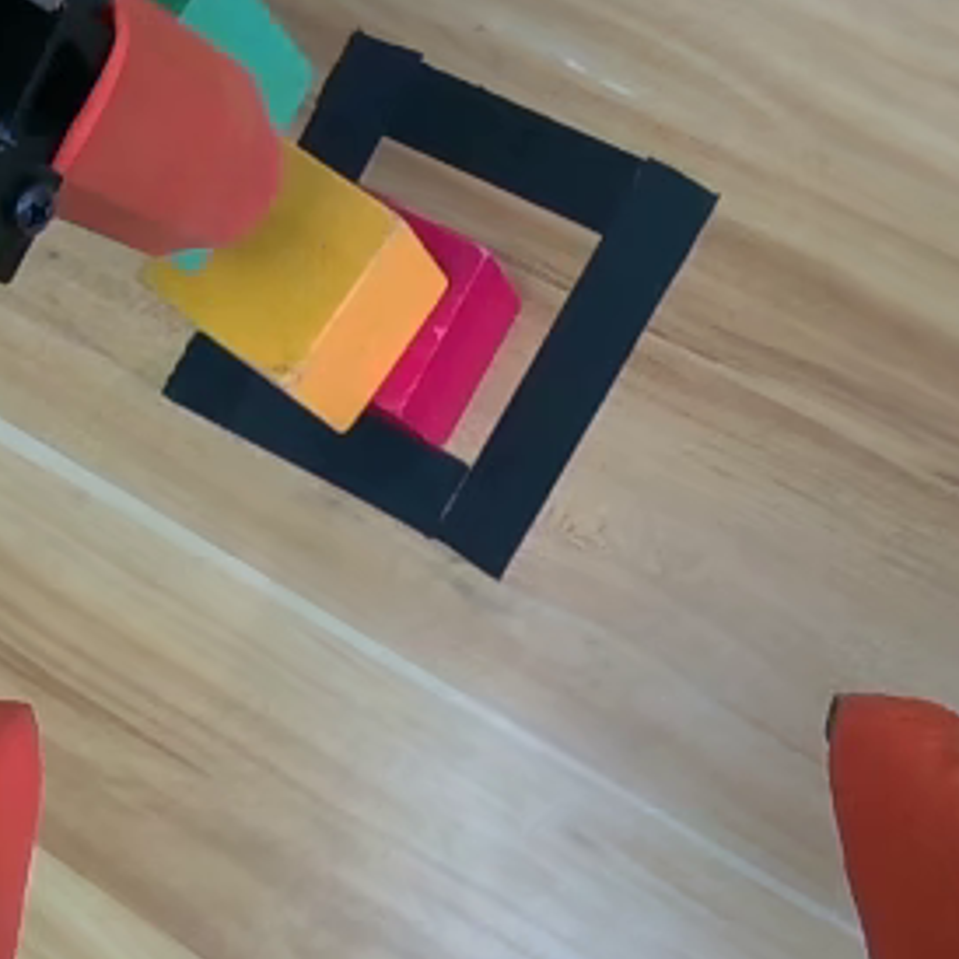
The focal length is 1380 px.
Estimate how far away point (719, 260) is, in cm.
31.6
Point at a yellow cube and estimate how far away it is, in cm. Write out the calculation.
Pixel: (323, 299)
Edge pixels: (240, 359), (363, 193)
Size in the image = sqrt((363 - 240)**2 + (359 - 193)**2) = 207 px
Physical size ~ 3.8 cm
Distance = focal length * physical size / size in the image = 1380 * 3.8 / 207 = 25.3 cm
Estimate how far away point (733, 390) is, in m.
0.31
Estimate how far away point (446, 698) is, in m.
0.33
